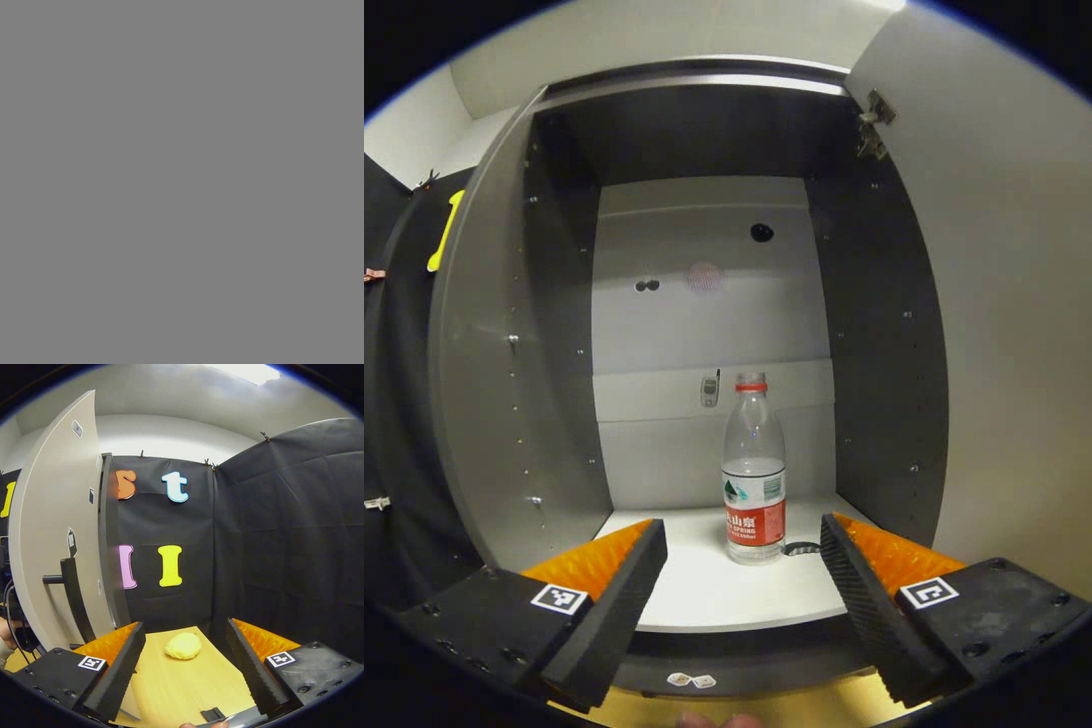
The distance between the lens and the point at [991, 273] is 146 mm.
As the crow flies, the cabinet at pixel [516, 334] to the point at [991, 273] is 373 mm.
The range from the camera to the upright bottle at pixel [754, 468] is 282 mm.
Out of the point at [619, 397] and the cabinet at pixel [516, 334], closest to the camera is the cabinet at pixel [516, 334].
From the lens, the point at [795, 393] is about 463 mm away.
